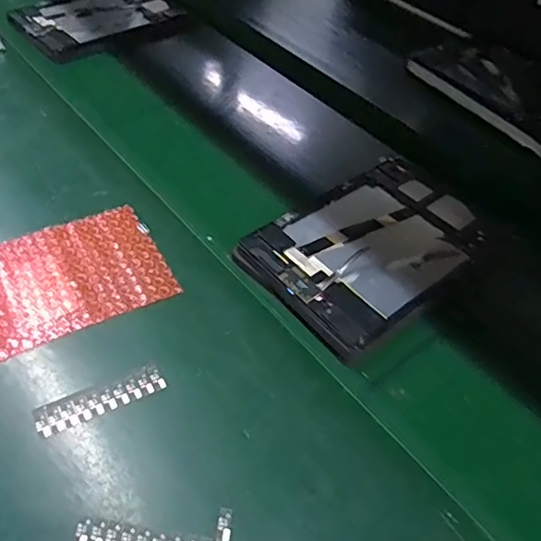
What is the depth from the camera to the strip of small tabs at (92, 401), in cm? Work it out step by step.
Edge pixels: (34, 425), (161, 373)
Physical span across the line of sight: about 10.5 cm
Apparent span = sqrt((161 - 34)^2 + (425 - 373)^2) = 137 px
Focal length: about 520 px
Depth = focal length * physical span / apparent span = 520 * 10.5 / 137 = 39.9 cm
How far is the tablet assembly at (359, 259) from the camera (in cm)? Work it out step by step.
Edge pixels: (427, 176), (291, 312)
Physical span across the line of sight: about 18.7 cm
Apparent span = sqrt((427 - 291)^2 + (312 - 176)^2) = 192 px
Depth = focal length * physical span / apparent span = 520 * 18.7 / 192 = 50.6 cm
